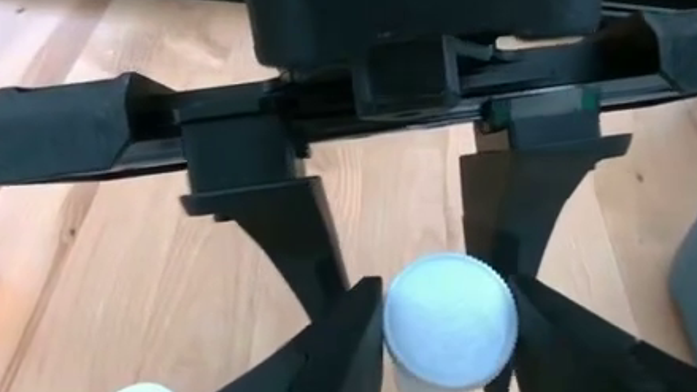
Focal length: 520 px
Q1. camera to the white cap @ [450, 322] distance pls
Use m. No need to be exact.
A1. 0.09 metres

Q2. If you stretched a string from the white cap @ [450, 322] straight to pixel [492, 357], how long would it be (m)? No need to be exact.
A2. 0.01 metres

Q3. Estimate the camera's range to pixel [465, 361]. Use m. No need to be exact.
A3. 0.09 metres

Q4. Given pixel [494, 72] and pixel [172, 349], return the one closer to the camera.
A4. pixel [494, 72]

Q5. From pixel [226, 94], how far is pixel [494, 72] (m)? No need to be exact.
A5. 0.06 metres

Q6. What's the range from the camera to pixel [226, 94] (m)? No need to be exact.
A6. 0.12 metres

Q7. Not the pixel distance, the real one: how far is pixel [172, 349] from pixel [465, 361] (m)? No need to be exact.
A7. 0.17 metres

